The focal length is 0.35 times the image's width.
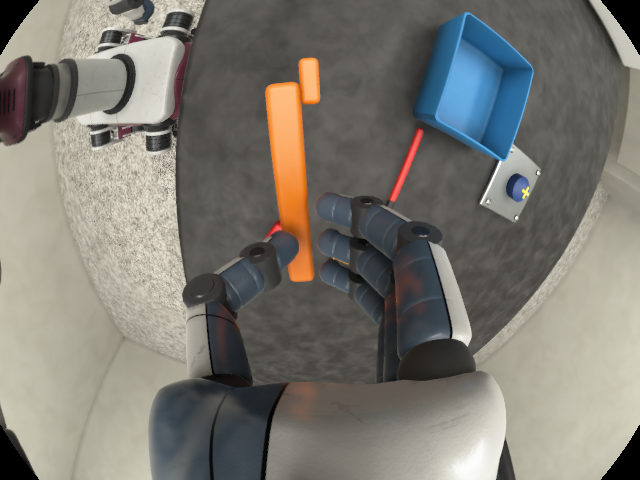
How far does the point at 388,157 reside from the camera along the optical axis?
0.306 meters

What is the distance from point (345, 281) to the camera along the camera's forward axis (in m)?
0.129

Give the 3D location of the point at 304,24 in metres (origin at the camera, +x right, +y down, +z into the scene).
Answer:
(-0.021, -0.288, 0.197)

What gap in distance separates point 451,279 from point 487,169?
387mm

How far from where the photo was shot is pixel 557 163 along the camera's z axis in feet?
0.904

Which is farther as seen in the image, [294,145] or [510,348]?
[510,348]

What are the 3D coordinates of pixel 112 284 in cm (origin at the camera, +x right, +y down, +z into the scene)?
(-221.0, 47.4, 160.4)

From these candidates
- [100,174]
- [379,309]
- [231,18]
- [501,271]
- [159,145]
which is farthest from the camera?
[100,174]

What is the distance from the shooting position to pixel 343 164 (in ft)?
1.027

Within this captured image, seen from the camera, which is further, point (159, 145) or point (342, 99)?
point (159, 145)

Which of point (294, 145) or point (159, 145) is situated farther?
point (159, 145)

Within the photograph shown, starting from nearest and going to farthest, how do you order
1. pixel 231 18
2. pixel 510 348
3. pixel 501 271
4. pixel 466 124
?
pixel 231 18, pixel 466 124, pixel 501 271, pixel 510 348

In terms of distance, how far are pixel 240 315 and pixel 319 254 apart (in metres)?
0.273

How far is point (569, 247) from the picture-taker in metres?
1.397

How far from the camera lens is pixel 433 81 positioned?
0.675 ft

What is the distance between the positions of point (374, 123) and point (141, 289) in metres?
2.309

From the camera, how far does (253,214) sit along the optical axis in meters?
0.356

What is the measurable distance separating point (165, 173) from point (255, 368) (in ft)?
3.776

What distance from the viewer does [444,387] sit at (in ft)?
0.092

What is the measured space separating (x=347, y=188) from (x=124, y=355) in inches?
148.66

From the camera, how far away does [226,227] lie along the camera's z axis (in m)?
0.369

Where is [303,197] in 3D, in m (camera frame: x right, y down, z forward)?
(-0.009, -0.024, 0.124)

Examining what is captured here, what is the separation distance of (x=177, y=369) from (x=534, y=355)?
16.485ft
